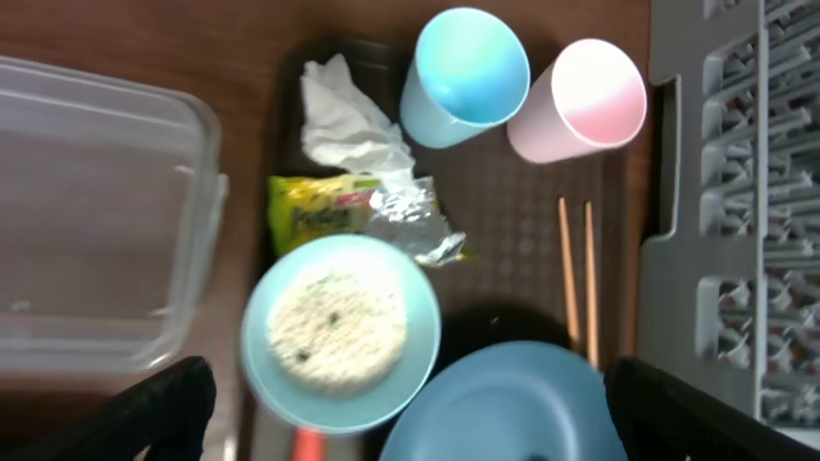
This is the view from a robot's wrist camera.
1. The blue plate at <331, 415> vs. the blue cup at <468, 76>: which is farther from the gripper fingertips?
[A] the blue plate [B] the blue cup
B
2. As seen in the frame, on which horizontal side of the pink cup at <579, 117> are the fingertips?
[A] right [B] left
B
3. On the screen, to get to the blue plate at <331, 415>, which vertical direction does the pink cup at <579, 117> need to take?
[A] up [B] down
B
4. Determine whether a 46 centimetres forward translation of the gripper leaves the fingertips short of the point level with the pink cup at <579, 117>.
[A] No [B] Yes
A
